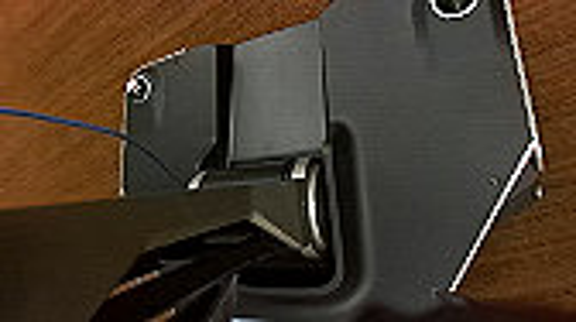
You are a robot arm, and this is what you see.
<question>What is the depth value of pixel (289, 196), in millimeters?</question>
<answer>It's 327 mm away.</answer>
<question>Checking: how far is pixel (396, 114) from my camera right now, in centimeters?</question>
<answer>About 40.3 cm.</answer>
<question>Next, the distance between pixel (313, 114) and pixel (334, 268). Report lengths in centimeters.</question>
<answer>That's roughly 22.6 cm.</answer>
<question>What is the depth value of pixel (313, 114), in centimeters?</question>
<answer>It's 47.6 cm away.</answer>
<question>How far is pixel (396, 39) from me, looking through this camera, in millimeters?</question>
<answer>Roughly 416 mm.</answer>
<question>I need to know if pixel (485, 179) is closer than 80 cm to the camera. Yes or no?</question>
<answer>yes</answer>
